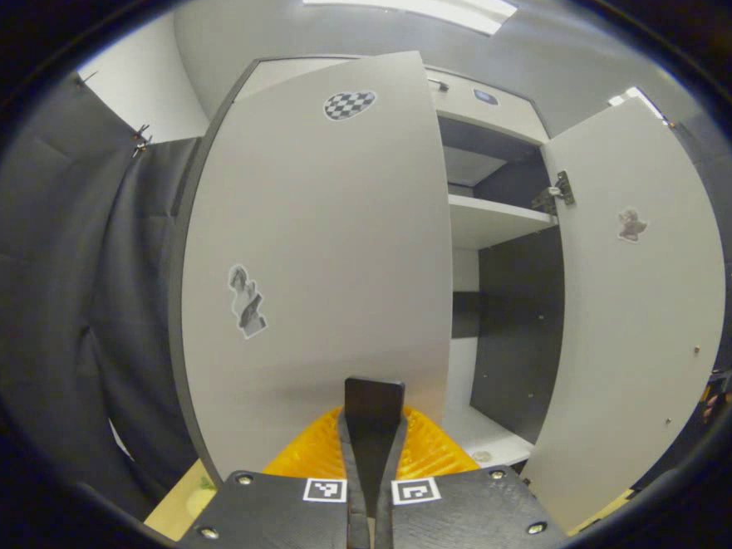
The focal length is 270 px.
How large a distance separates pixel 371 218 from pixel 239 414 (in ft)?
0.763

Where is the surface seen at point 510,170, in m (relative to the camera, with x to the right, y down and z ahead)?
(0.285, -0.235, 0.432)

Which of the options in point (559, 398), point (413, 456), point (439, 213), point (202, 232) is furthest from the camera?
point (559, 398)

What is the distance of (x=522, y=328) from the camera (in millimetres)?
422

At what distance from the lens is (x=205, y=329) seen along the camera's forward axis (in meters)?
0.216

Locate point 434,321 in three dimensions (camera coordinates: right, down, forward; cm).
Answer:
(4.5, 3.5, 16.6)

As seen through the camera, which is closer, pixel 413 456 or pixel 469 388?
pixel 413 456

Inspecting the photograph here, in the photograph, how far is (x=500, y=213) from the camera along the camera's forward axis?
1.051 feet

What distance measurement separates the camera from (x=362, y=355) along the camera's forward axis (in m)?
0.177

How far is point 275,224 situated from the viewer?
0.206m

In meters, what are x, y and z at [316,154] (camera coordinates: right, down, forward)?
(-0.042, -0.118, 0.204)

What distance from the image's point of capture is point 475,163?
458mm

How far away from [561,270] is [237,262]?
432mm

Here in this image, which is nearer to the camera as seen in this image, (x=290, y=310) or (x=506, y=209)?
(x=290, y=310)

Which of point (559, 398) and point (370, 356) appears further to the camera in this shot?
point (559, 398)

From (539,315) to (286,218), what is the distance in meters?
0.423

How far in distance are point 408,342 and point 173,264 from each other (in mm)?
252

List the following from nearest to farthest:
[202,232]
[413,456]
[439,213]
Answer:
1. [413,456]
2. [439,213]
3. [202,232]

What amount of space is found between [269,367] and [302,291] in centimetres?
7.9

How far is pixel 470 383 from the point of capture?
1.826ft

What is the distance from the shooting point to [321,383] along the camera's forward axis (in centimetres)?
18.3

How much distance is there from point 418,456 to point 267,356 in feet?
0.501

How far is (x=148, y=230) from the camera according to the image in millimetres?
616
